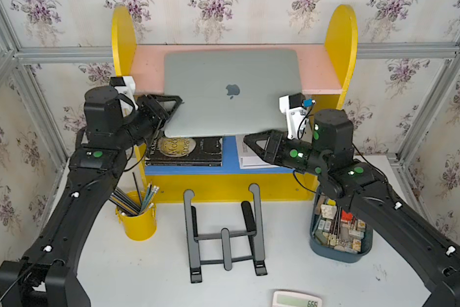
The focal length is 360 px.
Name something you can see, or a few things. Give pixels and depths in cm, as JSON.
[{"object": "yellow pencil cup", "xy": [141, 227], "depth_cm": 100.8}]
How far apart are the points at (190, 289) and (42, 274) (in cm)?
49.8
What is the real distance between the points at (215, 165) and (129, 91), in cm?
34.6
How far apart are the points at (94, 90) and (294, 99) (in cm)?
37.4
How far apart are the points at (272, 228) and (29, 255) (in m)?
0.69
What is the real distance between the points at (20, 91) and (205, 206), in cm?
61.8
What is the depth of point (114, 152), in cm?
61.4
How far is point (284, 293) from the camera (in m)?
0.89
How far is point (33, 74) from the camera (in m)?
1.02
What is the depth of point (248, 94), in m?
0.78
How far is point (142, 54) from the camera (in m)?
0.97
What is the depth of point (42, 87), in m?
1.07
